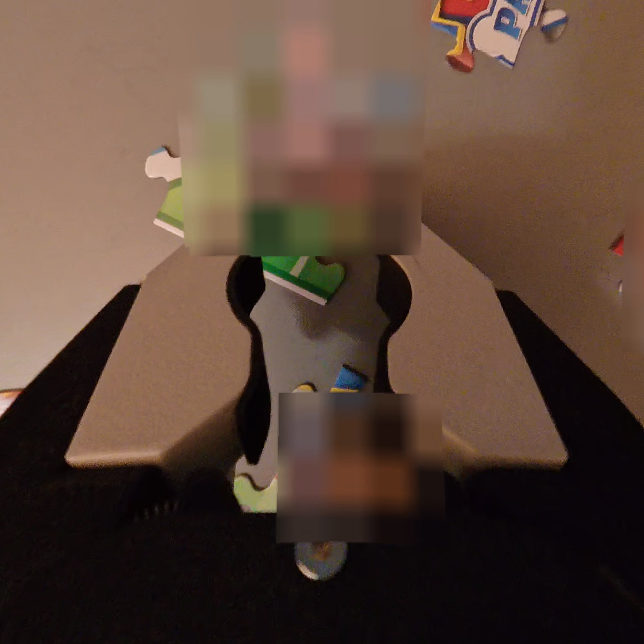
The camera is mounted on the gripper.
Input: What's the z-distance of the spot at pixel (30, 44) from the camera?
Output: 5 in
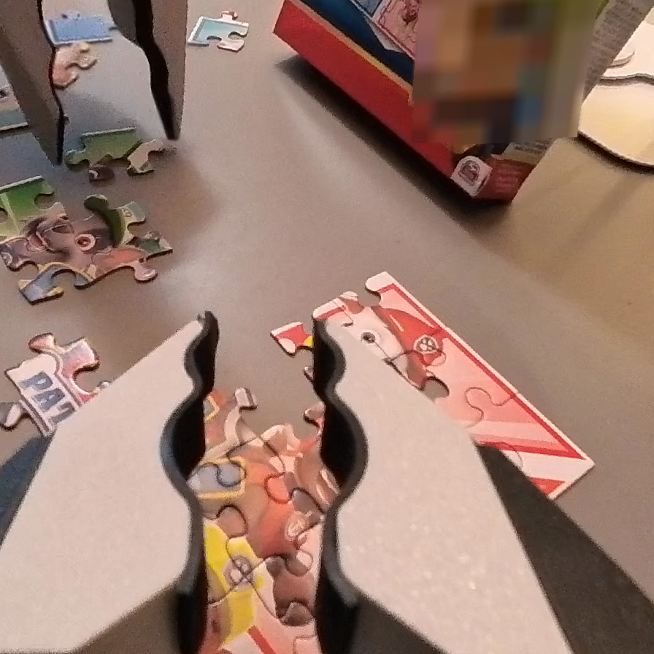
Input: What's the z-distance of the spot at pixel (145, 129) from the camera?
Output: 13 in
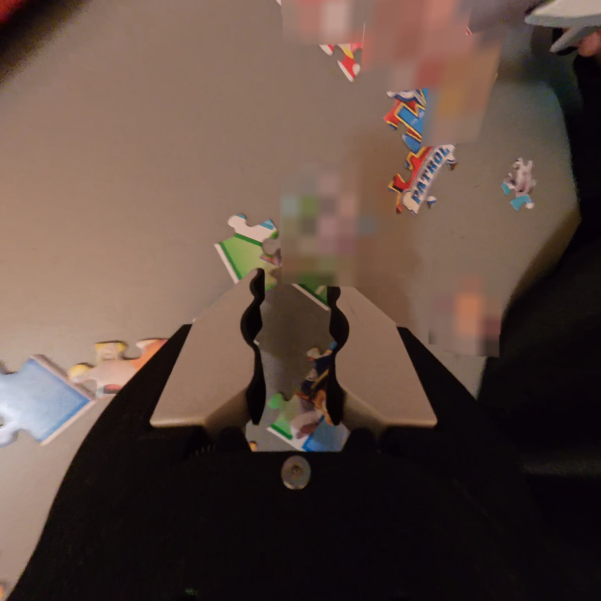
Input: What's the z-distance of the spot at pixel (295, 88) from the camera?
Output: 6 in
